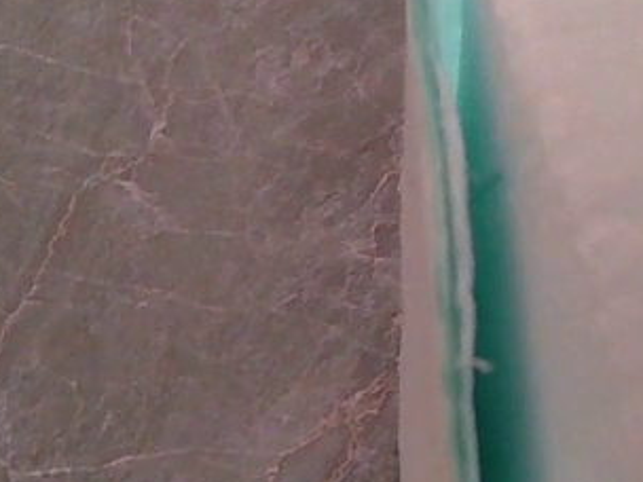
Point (163, 309) lies at roughly 6.0 inches from the camera.
Point (352, 261) appears at a camera distance of 6.2 inches.
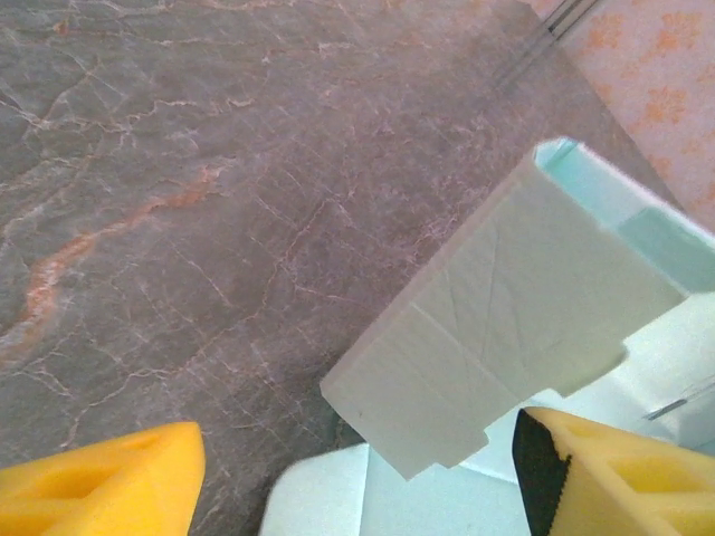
Point (544, 299) lies at roughly 3.8 inches from the camera.
Point (594, 342) appears at a camera distance of 3.7 inches.
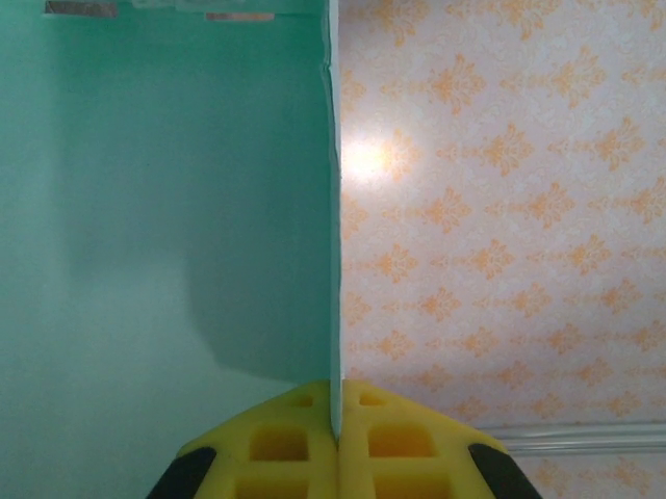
Point (605, 67) lies at roughly 16.1 inches from the camera.
Point (476, 287) appears at a camera distance of 21.6 inches.
